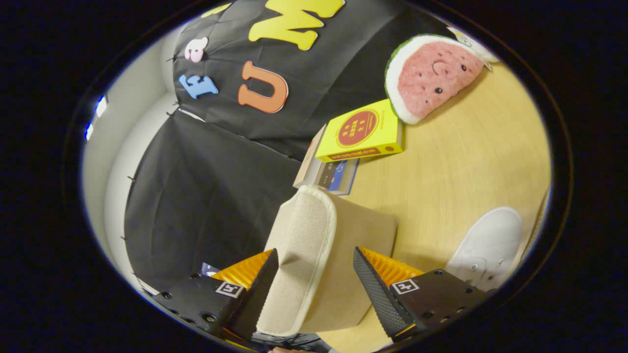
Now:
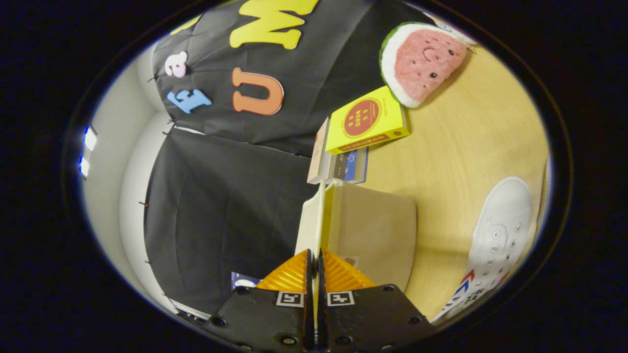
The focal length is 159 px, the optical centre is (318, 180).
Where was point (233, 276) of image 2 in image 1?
[204, 267]
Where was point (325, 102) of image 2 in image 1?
[326, 108]
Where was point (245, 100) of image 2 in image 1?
[249, 95]
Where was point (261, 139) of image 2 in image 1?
[258, 136]
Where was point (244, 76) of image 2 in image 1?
[254, 70]
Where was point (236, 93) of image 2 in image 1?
[243, 86]
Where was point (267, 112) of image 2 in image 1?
[268, 110]
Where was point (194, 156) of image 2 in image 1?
[190, 141]
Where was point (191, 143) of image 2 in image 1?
[190, 128]
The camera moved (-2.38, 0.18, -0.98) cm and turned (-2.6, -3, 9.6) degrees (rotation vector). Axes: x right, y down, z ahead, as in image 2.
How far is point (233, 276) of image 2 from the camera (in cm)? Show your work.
Same point in image 1: (204, 267)
Lens distortion: too large to triangulate
Estimated depth ~ 72.8 cm
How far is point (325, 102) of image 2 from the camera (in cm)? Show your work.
Same point in image 1: (326, 108)
Lens distortion: too large to triangulate
Estimated depth ~ 65.0 cm
